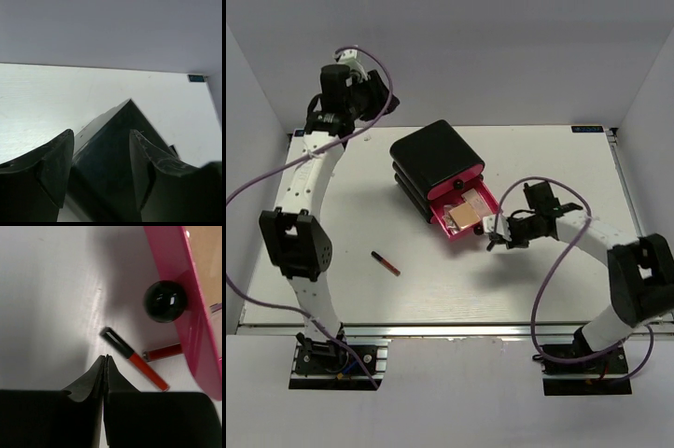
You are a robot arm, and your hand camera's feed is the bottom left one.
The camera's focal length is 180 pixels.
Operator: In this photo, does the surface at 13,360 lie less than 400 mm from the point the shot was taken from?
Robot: Yes.
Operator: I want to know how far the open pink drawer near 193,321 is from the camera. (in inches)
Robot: 5.0 in.
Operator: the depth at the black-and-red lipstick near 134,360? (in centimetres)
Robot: 19.2 cm.
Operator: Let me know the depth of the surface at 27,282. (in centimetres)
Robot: 17.1 cm.
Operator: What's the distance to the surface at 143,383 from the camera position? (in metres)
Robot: 0.212 m.
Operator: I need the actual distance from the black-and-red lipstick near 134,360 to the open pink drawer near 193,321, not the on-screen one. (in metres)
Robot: 0.082 m.
